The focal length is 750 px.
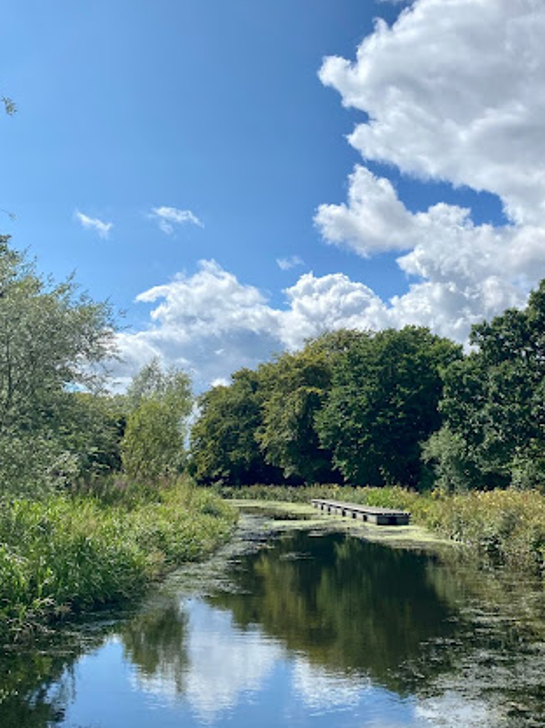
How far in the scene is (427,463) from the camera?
35.8 metres

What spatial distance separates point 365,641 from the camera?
8557 mm

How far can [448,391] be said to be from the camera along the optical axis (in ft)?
88.4

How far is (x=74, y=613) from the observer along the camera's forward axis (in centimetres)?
971

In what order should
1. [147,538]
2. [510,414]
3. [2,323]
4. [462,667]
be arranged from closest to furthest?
[462,667], [2,323], [147,538], [510,414]

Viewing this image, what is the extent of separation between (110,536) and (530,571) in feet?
25.2

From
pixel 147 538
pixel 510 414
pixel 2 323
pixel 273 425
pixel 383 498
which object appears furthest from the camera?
pixel 273 425

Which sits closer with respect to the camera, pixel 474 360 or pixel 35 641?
pixel 35 641

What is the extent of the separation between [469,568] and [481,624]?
19.4 feet

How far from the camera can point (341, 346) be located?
54.7 m

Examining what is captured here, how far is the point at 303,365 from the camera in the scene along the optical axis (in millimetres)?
50153

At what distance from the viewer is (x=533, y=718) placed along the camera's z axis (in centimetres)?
568

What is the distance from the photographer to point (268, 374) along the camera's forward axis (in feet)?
182

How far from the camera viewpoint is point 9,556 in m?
8.61

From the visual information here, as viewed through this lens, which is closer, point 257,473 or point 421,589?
point 421,589

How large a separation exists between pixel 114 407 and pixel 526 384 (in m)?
13.2

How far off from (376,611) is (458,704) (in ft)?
14.1

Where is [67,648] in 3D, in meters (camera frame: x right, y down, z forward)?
(-2.15, 3.00, 8.02)

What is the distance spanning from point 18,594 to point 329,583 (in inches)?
240

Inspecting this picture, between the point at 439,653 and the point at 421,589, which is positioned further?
the point at 421,589

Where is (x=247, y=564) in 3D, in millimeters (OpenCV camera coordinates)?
(-509, 4143, 15467)

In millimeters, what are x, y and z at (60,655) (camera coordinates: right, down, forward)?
(-2147, 2967, 7736)

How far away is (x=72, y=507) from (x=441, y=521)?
13337mm
